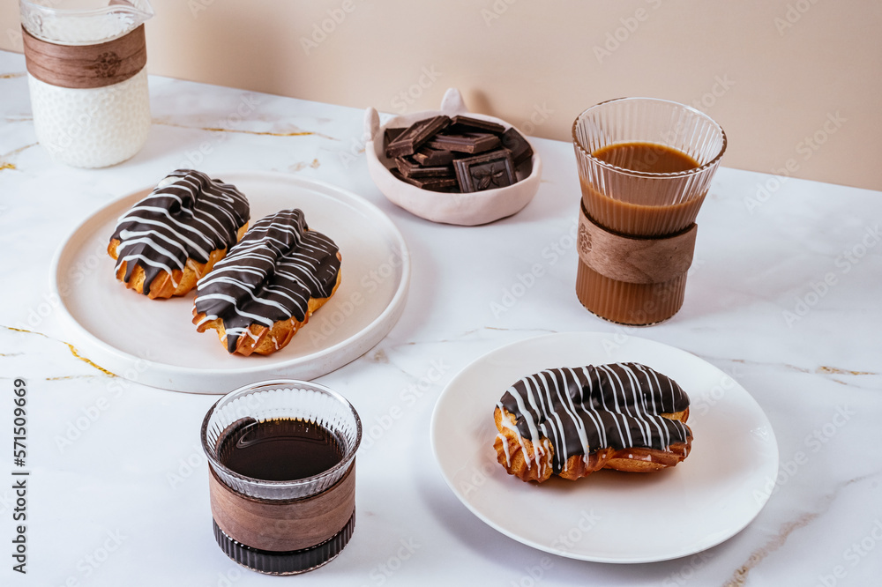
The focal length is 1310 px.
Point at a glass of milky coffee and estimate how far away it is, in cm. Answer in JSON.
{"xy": [639, 204], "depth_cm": 78.1}
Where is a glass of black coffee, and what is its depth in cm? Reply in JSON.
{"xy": [281, 475], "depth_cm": 66.5}
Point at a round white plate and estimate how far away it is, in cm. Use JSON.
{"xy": [204, 357], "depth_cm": 78.5}
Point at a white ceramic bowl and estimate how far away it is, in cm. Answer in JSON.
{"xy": [437, 199], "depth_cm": 90.1}
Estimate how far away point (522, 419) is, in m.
0.702
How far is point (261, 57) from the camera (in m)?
1.051
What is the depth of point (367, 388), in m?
0.778
